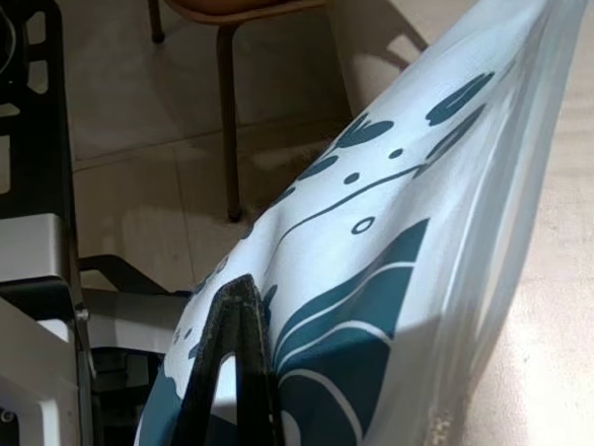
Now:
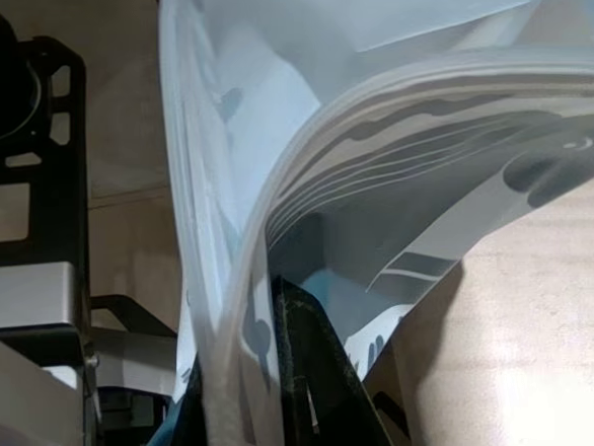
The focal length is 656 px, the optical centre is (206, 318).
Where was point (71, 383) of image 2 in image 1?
[62, 336]
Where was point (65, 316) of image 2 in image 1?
[53, 269]
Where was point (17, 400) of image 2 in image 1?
[7, 349]
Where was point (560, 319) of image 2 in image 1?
[563, 234]
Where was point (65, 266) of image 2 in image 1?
[50, 217]
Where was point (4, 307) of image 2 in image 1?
out of view
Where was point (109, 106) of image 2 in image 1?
[89, 66]
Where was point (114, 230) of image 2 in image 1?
[99, 193]
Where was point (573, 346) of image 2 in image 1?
[577, 260]
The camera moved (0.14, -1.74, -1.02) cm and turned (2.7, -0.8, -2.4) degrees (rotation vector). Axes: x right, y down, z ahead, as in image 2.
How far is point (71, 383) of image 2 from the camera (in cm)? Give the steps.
In image 1: (62, 336)
Lens distortion: small
With the camera's turn undone = (62, 336) rotated by (-2.7, 0.8, 2.4) degrees = (70, 361)
Shift in y = 361 - 383 = -22 px
Pixels from centre = 361 - 318 = 43 px
Depth = (focal length × move down - pixels from centre × move ahead) / shift = (656 × (-1.74) - 43 × (-1.02)) / (-22) = (-1141.44 - (-43.86)) / (-22) = -1097.58 / (-22) = 49.9 cm
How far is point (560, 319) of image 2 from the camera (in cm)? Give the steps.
In image 1: (563, 234)
Lens distortion: small
With the camera's turn undone = (563, 234) rotated by (-2.7, 0.8, 2.4) degrees = (576, 280)
Shift in y = 280 - 319 = -39 px
Pixels from centre = 280 - 318 = -38 px
Depth = (focal length × move down - pixels from centre × move ahead) / shift = (656 × (-1.74) - (-38) × (-1.02)) / (-39) = (-1141.44 - 38.76) / (-39) = -1180.2 / (-39) = 30.3 cm
